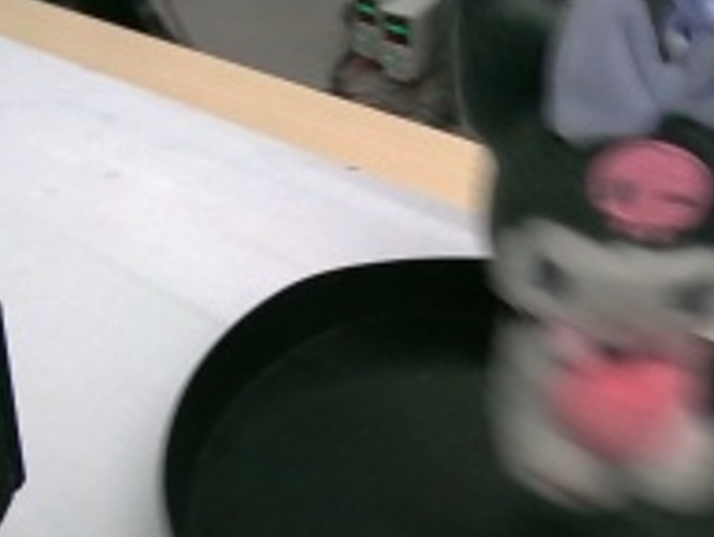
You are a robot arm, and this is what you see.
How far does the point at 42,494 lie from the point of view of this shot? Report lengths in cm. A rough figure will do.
26 centimeters

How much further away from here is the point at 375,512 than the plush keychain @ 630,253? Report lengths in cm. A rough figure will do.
8 centimeters

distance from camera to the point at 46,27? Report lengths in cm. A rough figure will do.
58 centimeters

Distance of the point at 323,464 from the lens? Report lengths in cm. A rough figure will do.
26 centimeters

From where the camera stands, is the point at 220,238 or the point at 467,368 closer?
the point at 467,368

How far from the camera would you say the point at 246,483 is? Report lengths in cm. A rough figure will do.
26 centimeters

